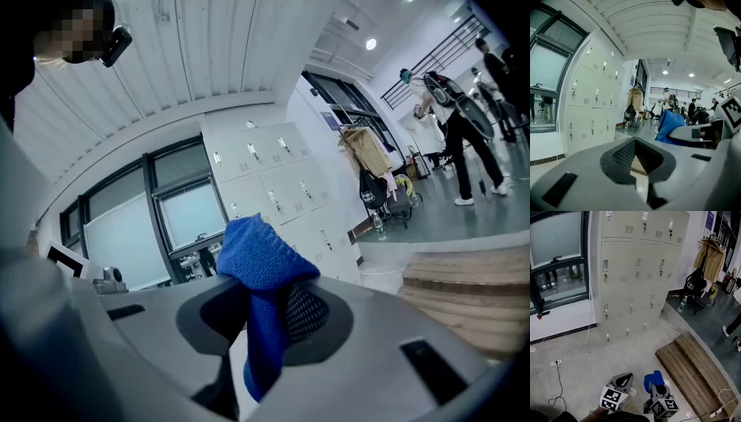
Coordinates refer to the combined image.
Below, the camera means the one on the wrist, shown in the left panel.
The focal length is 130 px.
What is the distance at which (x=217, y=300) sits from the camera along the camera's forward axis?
6.3 centimetres

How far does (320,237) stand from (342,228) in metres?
0.26

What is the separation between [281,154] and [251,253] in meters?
1.12

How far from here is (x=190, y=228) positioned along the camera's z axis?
1.51 metres

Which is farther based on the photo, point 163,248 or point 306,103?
point 306,103

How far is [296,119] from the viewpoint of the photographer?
1830 mm

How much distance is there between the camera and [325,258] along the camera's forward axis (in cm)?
98.4

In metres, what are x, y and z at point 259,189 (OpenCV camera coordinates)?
(-0.042, -0.162, 0.964)

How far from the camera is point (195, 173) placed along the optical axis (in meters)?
1.59

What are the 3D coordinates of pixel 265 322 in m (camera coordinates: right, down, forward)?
(0.000, 0.081, 0.077)

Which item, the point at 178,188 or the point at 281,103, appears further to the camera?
the point at 281,103

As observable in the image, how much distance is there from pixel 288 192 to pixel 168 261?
157.4 cm

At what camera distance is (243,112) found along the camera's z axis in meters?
1.63

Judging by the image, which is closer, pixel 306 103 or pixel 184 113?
pixel 184 113

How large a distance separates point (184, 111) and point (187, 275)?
2.23 meters

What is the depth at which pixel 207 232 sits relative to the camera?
154.1 centimetres

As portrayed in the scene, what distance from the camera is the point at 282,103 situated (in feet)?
5.93
